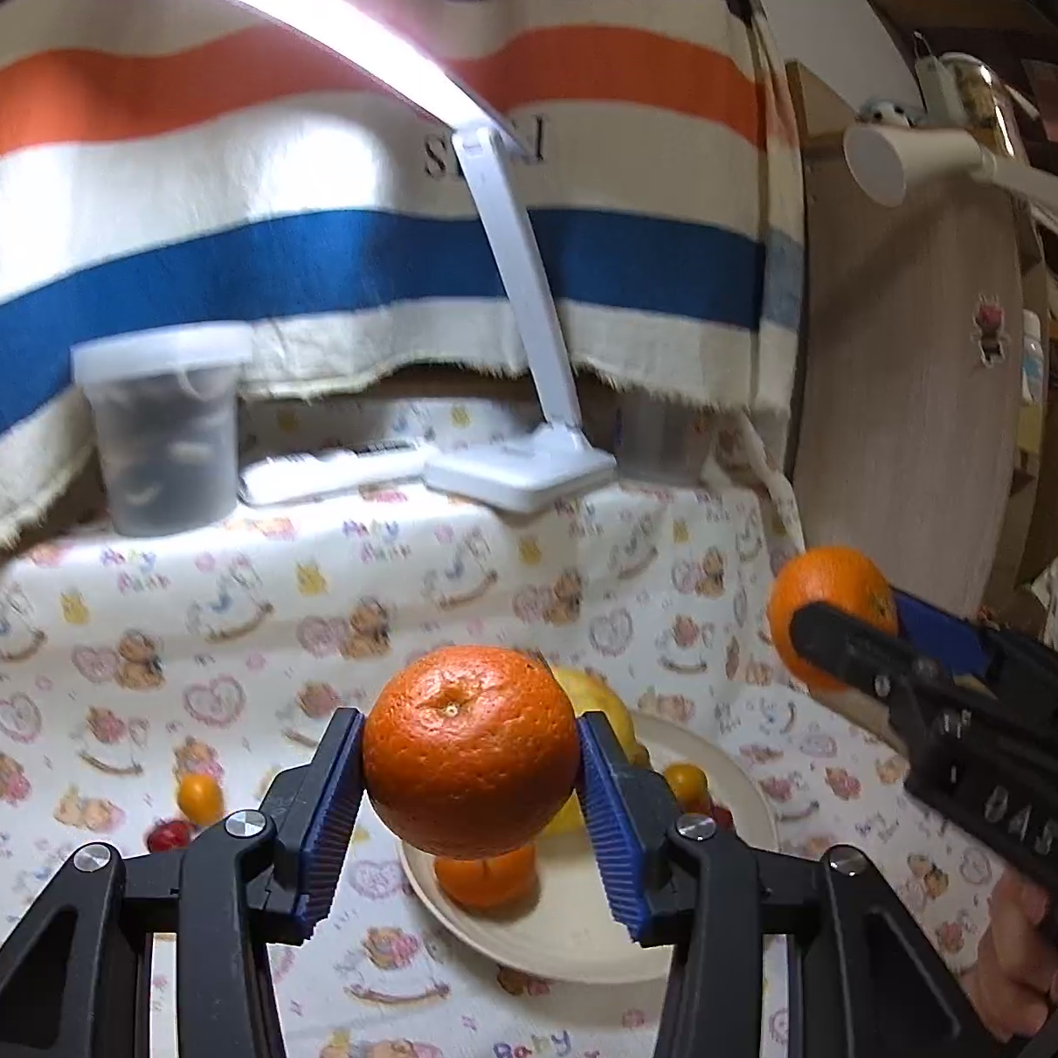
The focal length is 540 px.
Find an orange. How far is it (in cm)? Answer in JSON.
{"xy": [469, 743], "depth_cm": 10.0}
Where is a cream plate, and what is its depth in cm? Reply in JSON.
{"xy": [566, 936], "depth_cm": 19.7}
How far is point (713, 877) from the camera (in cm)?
6.3
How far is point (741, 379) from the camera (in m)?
0.295
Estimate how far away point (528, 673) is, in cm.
11.6
